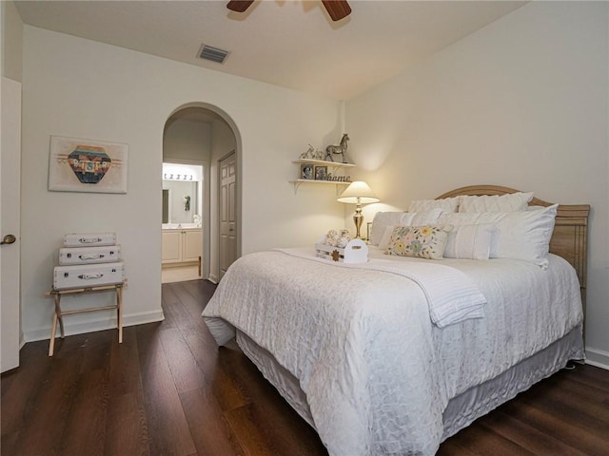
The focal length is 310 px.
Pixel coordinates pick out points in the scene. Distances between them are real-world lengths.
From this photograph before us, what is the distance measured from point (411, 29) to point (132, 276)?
354cm

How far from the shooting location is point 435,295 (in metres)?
1.33

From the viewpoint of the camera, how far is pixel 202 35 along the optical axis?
9.44 ft

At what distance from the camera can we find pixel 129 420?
160 cm

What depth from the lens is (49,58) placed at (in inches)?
109

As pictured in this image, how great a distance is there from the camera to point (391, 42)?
2.96 m

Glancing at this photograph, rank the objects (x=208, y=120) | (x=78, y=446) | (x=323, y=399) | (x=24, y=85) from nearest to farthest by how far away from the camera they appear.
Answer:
(x=323, y=399) < (x=78, y=446) < (x=24, y=85) < (x=208, y=120)

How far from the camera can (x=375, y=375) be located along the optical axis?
115 centimetres

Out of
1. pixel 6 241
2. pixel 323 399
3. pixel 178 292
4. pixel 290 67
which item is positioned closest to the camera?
pixel 323 399

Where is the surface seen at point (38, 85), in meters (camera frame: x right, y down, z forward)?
(-2.33, -1.25, 2.72)

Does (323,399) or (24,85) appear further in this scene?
(24,85)

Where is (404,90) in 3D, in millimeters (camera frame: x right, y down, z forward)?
(1154, -1581, 3561)

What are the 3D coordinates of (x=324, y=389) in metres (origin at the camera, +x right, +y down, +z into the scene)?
(0.08, 0.62, 1.19)

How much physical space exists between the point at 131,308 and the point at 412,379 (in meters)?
2.89

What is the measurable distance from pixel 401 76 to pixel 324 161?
1.32m

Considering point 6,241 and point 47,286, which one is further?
point 47,286

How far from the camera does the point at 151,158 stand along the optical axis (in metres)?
3.17

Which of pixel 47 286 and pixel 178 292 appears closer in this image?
pixel 47 286

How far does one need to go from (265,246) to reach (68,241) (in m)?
1.97

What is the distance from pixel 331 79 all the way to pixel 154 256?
114 inches

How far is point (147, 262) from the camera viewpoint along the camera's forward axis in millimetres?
3188

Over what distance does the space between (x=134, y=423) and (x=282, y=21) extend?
3.05m

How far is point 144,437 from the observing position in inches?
57.9
